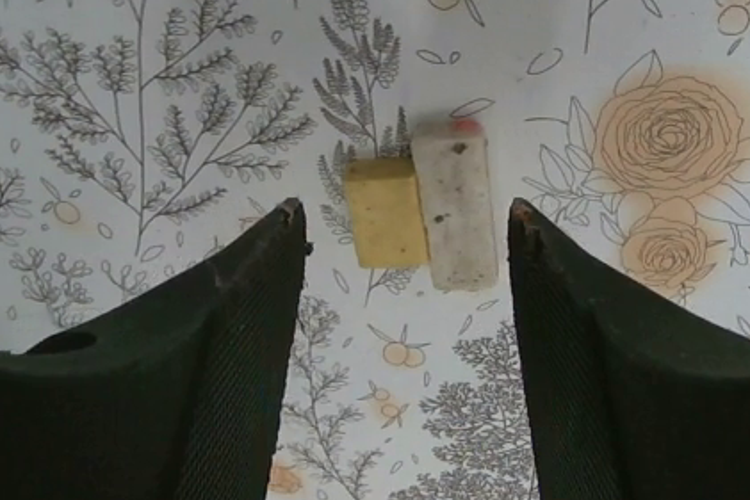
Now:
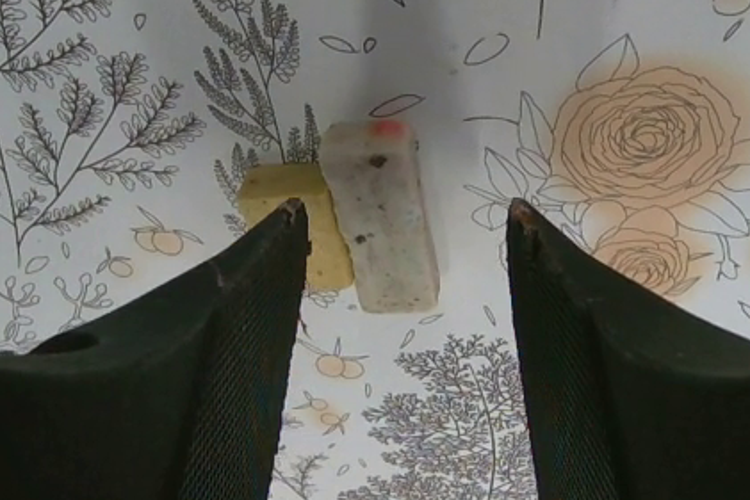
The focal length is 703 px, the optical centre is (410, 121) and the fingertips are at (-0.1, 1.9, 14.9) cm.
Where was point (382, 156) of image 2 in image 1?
[463, 144]
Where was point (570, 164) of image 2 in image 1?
[609, 159]
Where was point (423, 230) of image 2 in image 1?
[489, 214]
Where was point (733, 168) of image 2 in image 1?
[739, 162]
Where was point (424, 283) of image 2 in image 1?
[489, 261]
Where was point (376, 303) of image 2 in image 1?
[447, 280]
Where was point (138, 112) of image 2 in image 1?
[262, 113]
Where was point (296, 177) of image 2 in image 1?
[388, 167]
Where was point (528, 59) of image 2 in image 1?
[577, 70]
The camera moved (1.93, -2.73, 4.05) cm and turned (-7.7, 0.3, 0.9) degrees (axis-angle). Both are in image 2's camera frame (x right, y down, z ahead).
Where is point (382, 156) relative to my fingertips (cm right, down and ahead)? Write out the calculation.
Match in image 1: (463, 144)
Lens distortion: small
Corrected for the turn = (463, 144) rotated by (7.7, -0.3, -0.9) degrees = (459, 48)
Disparity in y = 48 - 156 = -108 px
Pixels from centre = 48 - 121 = -73 px
Depth = (focal length * move down - pixels from centre * move ahead) / disparity = (703 * (-2.73) - (-73) * 4.05) / (-108) = (-1919.19 - (-295.65)) / (-108) = -1623.54 / (-108) = 15.0 cm
Right of the camera = (x - centre x) * depth / focal length = (382 - 410) * 15.0 / 703 = -0.6 cm
Down from the camera = (y - centre y) * depth / focal length = (156 - 121) * 15.0 / 703 = 0.7 cm
Offset = (right, down, depth) - fingertips = (-0.6, 0.7, 15.0) - (-0.1, 1.9, 14.9) = (-0.5, -1.2, 0.1) cm
Between the fingers? maybe
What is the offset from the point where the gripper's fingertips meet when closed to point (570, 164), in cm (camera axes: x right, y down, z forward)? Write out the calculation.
Match in image 1: (609, 159)
Lens distortion: small
Corrected for the turn = (609, 159) rotated by (7.7, -0.3, -0.9) degrees = (605, 61)
Disparity in y = 61 - 164 = -103 px
Pixels from centre = 61 - 121 = -60 px
Depth = (focal length * move down - pixels from centre * move ahead) / disparity = (703 * (-2.73) - (-60) * 4.05) / (-103) = (-1919.19 - (-243)) / (-103) = -1676.19 / (-103) = 16.3 cm
Right of the camera = (x - centre x) * depth / focal length = (570 - 410) * 16.3 / 703 = 3.7 cm
Down from the camera = (y - centre y) * depth / focal length = (164 - 121) * 16.3 / 703 = 1.0 cm
Offset = (right, down, depth) - fingertips = (3.7, 1.0, 16.3) - (-0.1, 1.9, 14.9) = (3.8, -0.9, 1.4) cm
Between the fingers? no
